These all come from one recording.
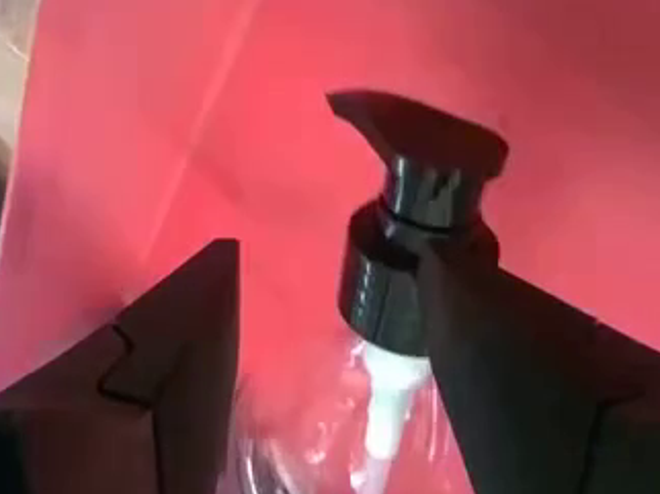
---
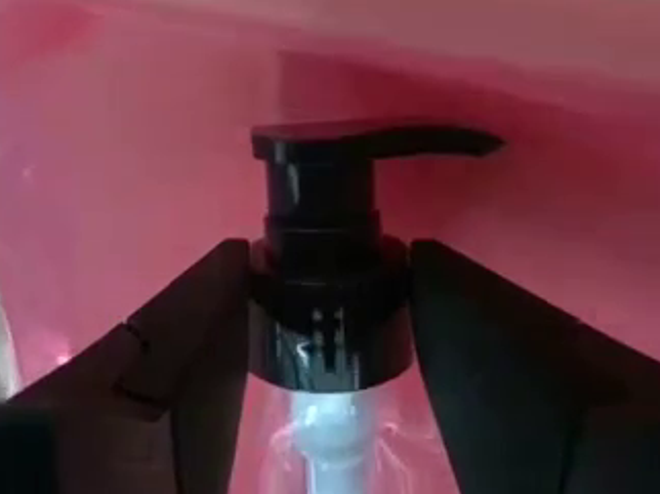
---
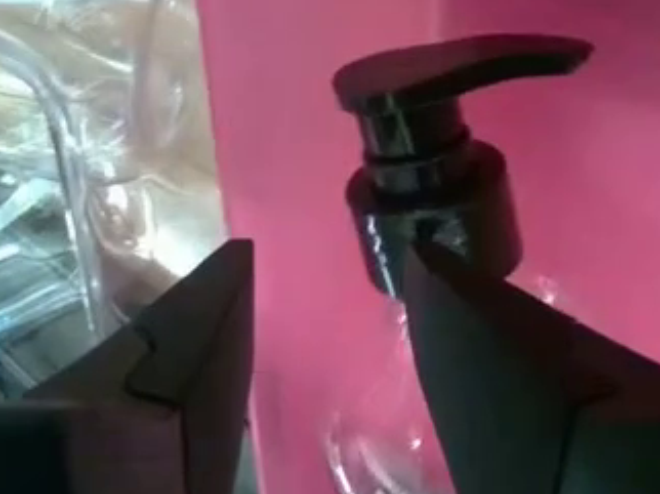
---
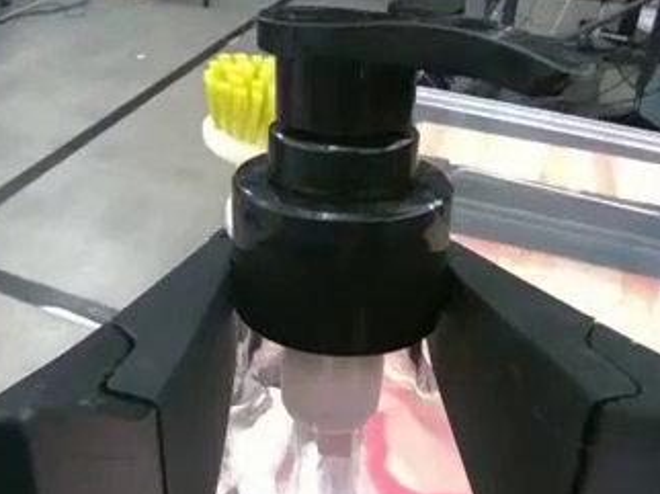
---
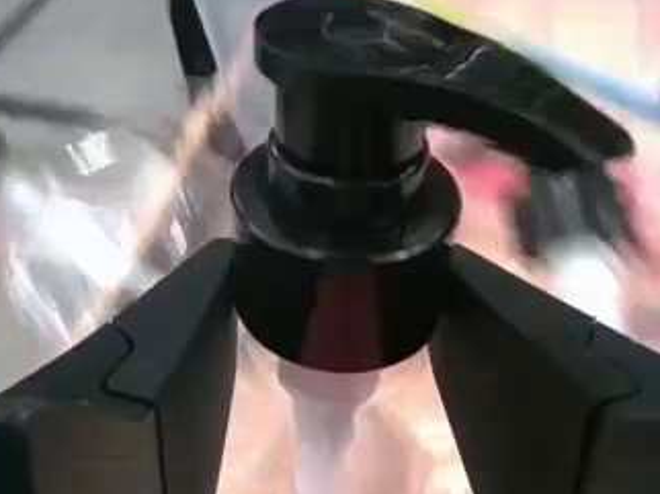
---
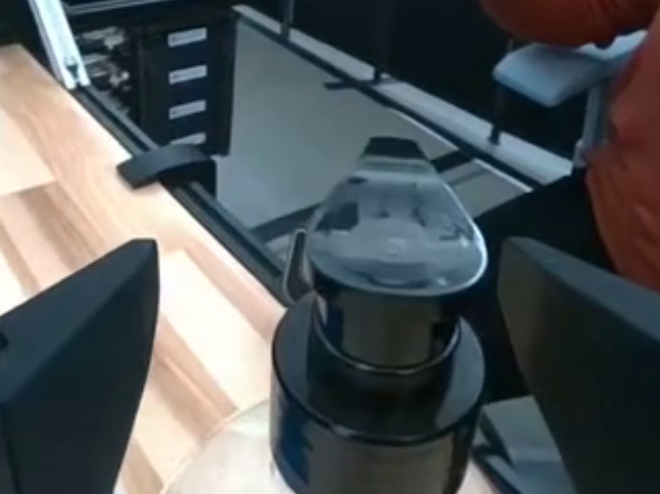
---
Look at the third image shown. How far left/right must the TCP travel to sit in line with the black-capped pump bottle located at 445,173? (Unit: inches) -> 0.7 inches right.
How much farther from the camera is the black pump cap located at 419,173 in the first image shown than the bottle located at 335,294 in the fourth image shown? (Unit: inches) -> 1.0 inches.
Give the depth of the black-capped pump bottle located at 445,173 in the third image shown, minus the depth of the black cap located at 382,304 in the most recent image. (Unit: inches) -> 1.2 inches.
